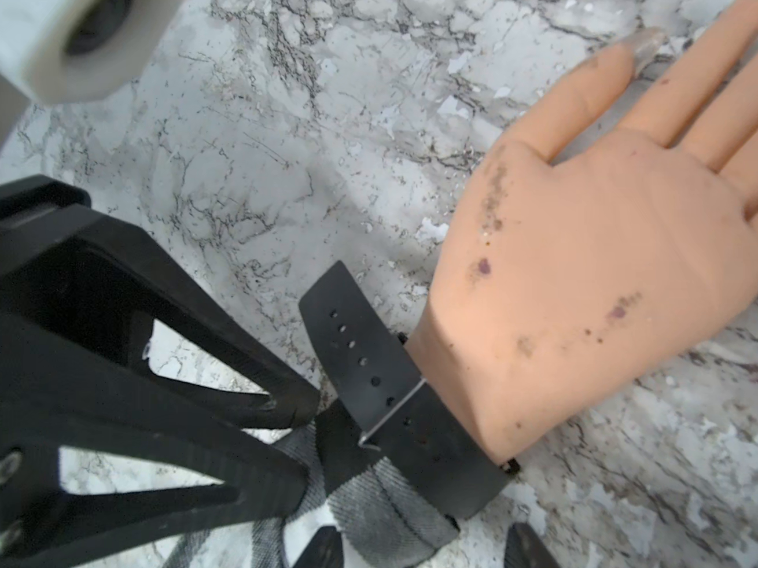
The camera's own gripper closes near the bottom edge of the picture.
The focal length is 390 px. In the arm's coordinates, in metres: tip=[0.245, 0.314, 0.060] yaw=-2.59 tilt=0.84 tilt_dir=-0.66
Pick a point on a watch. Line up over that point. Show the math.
Watch: at (414, 416)
Where the gripper would land: (441, 535)
Offset right in the picture ≈ 0.001 m
Offset up in the picture ≈ 0.030 m
Picture right, in the arm's axes = (cos(yaw), sin(yaw)) = (cos(-2.59), sin(-2.59)) = (-0.852, -0.524)
Picture up, in the arm's axes = (-sin(yaw), cos(yaw)) = (0.524, -0.852)
Move = offset right * picture right + offset up * picture up = 0.001 * (-0.852, -0.524) + 0.030 * (0.524, -0.852) = (0.015, -0.026) m
Target = tip + move = (0.245, 0.314) + (0.015, -0.026) = (0.260, 0.288) m
Length of the move = sqrt(0.015^2 + (-0.026)^2) = 0.030 m
Lined up before moving (within 0.02 m)? 0.030 >= 0.02, so no
